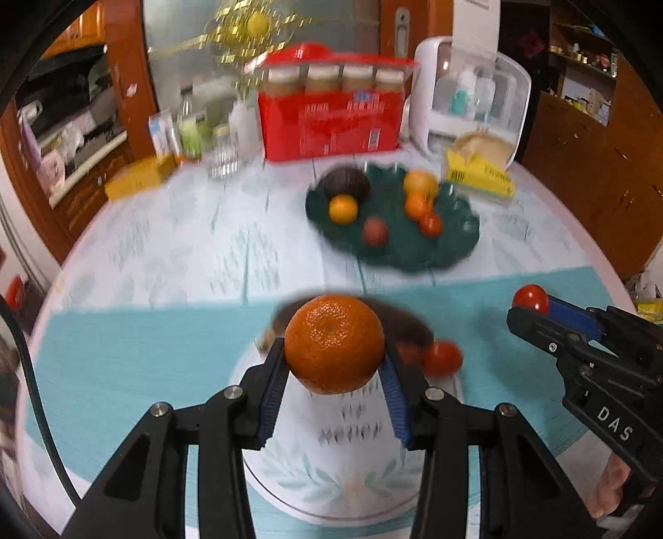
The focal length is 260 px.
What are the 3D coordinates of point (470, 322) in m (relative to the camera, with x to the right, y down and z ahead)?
(0.147, 0.043, 0.236)

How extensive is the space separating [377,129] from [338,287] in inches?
14.41

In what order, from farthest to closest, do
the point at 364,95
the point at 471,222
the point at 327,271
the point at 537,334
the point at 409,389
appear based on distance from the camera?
the point at 364,95 > the point at 471,222 > the point at 327,271 > the point at 537,334 > the point at 409,389

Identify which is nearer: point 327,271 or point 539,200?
point 327,271

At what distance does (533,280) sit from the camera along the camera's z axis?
26.8 cm

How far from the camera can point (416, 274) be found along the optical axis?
0.278 m

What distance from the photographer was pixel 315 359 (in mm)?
96

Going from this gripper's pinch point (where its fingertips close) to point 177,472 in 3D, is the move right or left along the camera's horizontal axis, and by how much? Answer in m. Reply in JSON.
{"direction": "left", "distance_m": 0.044}

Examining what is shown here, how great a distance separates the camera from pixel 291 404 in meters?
0.192

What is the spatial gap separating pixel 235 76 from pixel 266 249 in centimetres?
53.0

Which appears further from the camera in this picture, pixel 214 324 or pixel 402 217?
pixel 402 217

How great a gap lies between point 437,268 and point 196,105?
0.595 metres

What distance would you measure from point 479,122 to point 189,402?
2.138 feet

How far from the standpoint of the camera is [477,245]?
31.0 centimetres

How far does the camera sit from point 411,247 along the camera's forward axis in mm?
298

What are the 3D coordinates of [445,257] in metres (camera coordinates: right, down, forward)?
(0.133, -0.027, 0.271)

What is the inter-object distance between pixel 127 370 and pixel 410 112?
70.5 centimetres

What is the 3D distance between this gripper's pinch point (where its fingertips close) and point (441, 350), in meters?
0.112

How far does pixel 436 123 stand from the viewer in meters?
0.408

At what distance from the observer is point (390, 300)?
25.6cm

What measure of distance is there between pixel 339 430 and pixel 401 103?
1.769 feet

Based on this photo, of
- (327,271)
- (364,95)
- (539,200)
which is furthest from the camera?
(539,200)

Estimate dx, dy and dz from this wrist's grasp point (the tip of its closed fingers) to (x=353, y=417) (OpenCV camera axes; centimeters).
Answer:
(1.9, 7.5, 5.4)

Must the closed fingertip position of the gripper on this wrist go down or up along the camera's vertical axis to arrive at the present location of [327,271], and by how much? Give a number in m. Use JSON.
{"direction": "up", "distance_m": 0.045}

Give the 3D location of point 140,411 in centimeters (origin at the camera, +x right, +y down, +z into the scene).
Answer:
(-18.6, 12.8, 17.3)

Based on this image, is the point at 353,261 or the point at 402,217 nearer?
the point at 353,261

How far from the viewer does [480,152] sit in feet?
1.150
